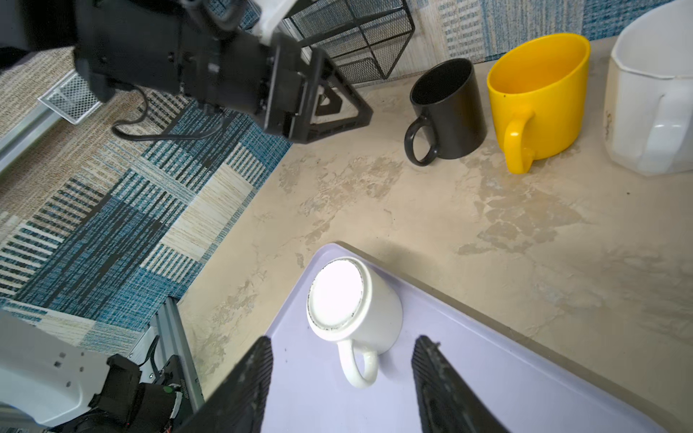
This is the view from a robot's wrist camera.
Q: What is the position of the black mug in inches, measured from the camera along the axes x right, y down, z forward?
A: (5.6, -6.6, 14.1)
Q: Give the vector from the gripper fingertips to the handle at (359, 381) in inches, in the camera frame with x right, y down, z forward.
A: (0.7, 3.7, 5.0)
